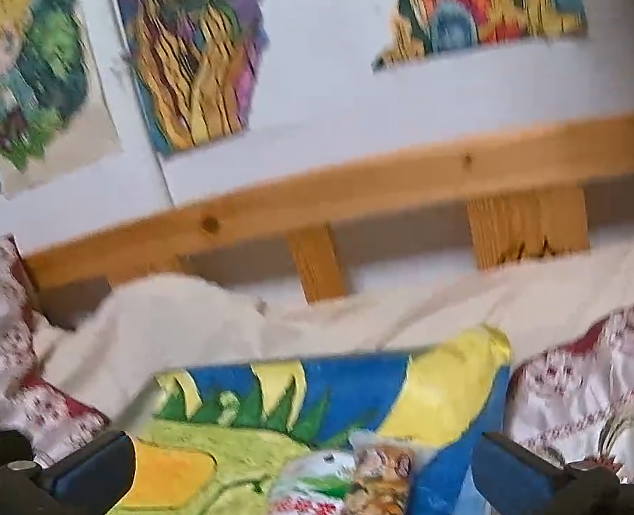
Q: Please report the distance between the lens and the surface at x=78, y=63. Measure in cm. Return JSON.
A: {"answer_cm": 62.0}
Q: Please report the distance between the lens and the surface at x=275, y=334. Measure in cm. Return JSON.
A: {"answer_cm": 50.7}
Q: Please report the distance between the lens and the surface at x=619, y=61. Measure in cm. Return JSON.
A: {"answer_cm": 45.4}
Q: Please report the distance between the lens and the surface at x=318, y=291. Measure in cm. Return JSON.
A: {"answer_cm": 56.4}
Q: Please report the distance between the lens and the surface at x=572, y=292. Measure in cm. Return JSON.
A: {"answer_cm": 39.4}
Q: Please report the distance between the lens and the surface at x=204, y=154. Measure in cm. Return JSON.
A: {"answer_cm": 62.1}
